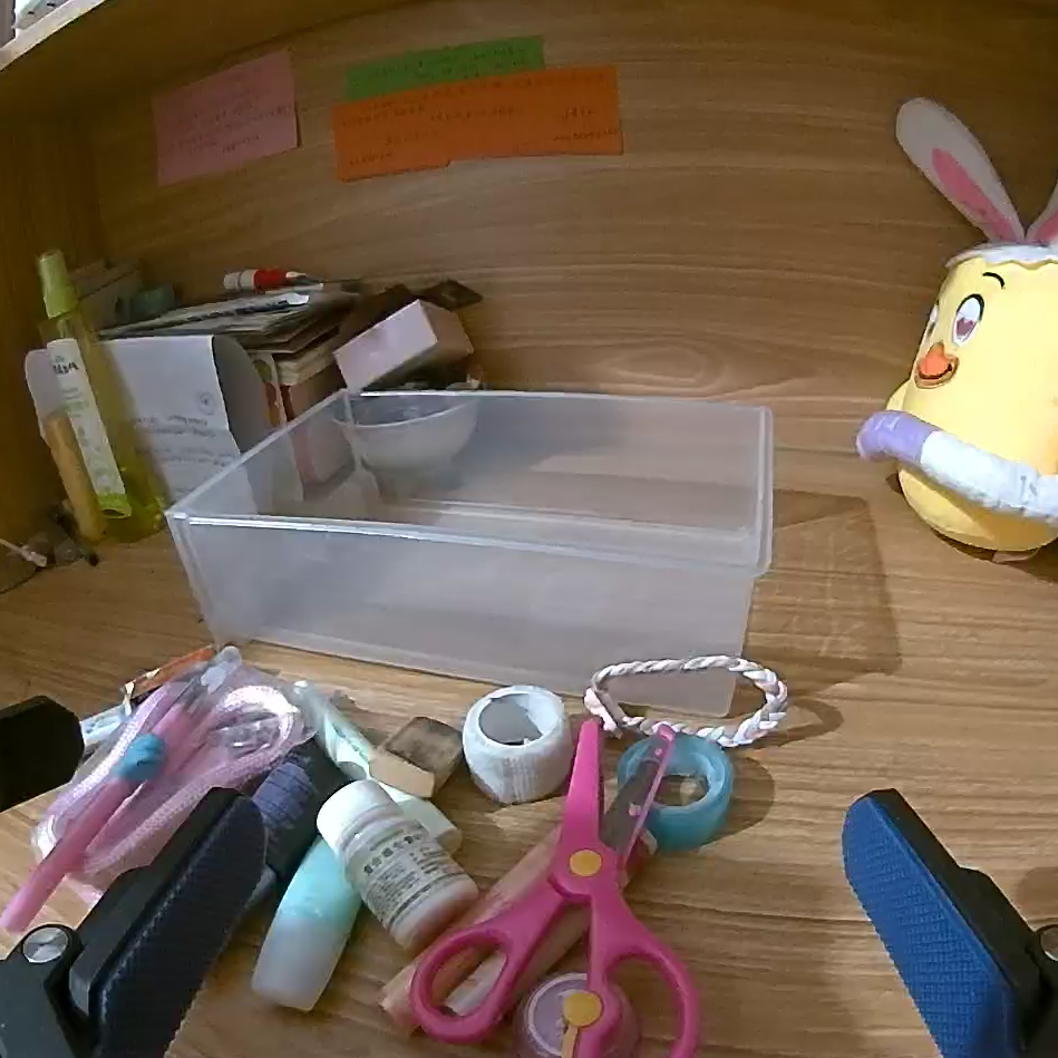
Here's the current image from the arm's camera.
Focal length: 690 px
In image terms, which way, left or right, should the gripper shift to go from the yellow chick plush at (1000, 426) over to the white tape roll? left
With a barrier placed midway between the white tape roll and the yellow chick plush, which side of it in the image, right or left, would the arm reach to grab the yellow chick plush? right
